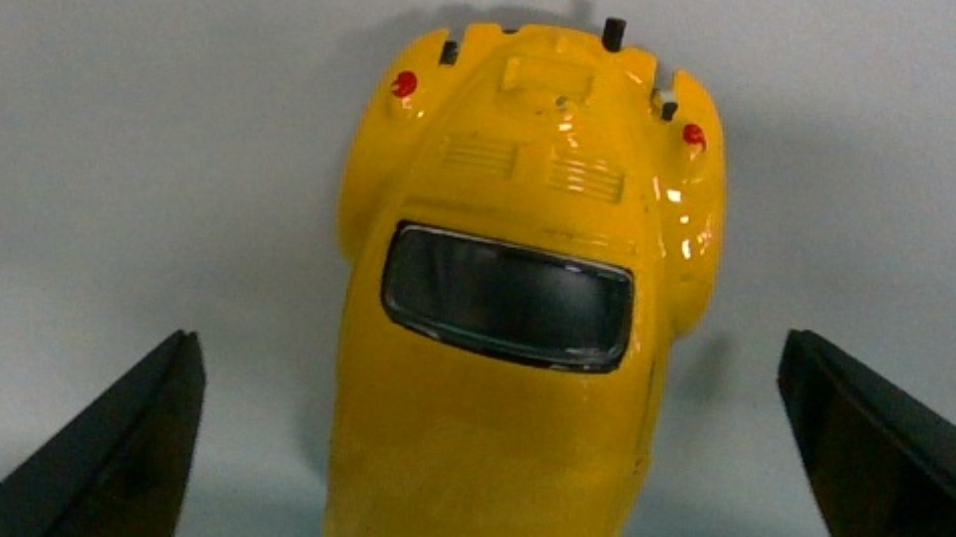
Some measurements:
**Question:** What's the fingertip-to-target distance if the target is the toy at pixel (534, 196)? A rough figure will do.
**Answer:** about 1 inch

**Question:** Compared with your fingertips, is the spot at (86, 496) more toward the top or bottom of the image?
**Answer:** bottom

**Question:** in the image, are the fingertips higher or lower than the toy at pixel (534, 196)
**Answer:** lower

